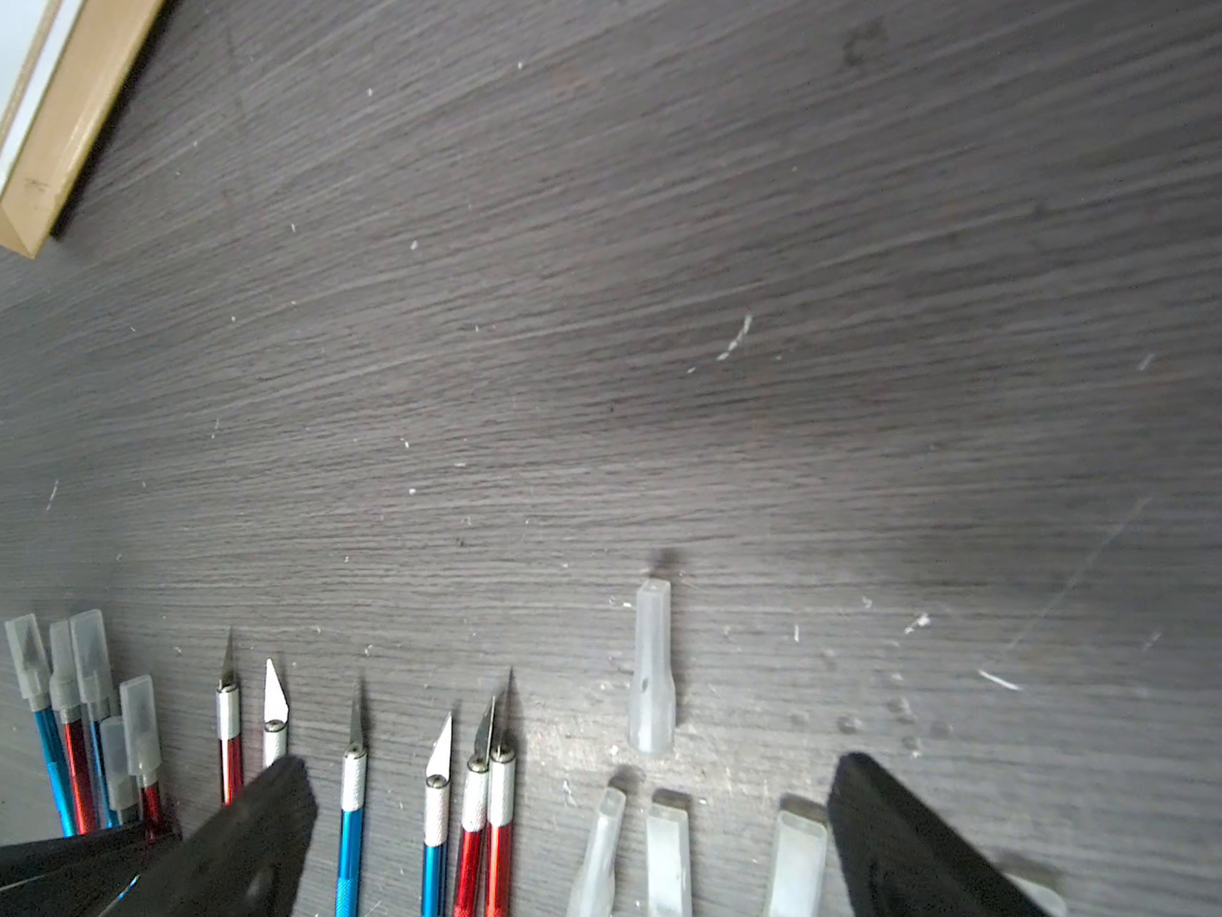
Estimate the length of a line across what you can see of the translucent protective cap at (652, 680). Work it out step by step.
Physical size: about 4.3 cm
Edges: (650, 754), (657, 579)
Size in the image = sqrt((657 - 650)^2 + (754 - 579)^2) = 175 px
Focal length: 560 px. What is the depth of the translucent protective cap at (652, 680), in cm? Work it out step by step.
Depth = focal length * physical size / size in the image = 560 * 4.3 / 175 = 13.8 cm
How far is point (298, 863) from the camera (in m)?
0.076
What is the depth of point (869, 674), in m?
0.132
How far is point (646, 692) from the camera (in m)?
0.146
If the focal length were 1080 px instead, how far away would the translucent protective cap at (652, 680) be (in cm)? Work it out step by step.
Depth = focal length * physical size / size in the image = 1080 * 4.3 / 175 = 26.5 cm
